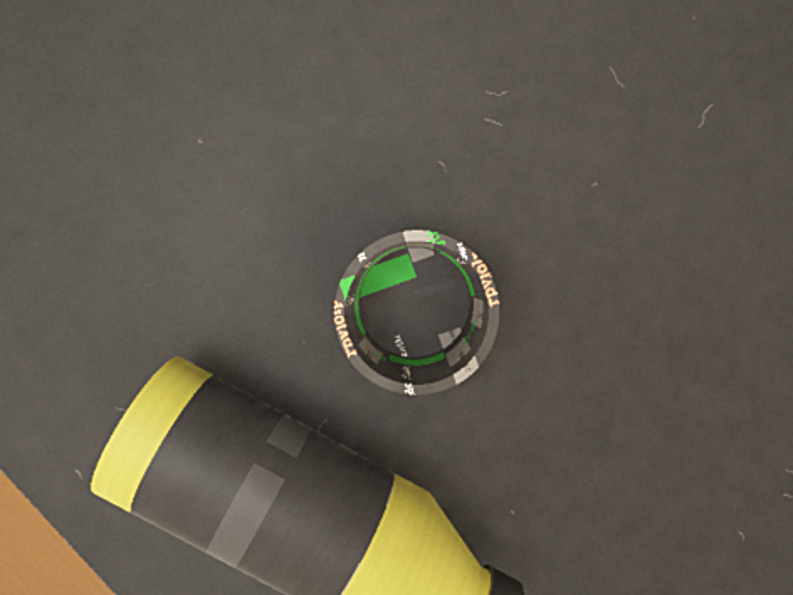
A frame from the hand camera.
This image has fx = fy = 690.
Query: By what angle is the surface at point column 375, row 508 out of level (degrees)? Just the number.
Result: 49
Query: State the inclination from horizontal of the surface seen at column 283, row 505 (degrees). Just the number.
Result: 20
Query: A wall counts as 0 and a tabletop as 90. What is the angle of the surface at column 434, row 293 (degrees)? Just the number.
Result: 90
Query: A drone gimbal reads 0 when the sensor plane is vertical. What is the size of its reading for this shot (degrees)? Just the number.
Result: 85
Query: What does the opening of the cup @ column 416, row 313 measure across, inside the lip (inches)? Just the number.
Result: 2
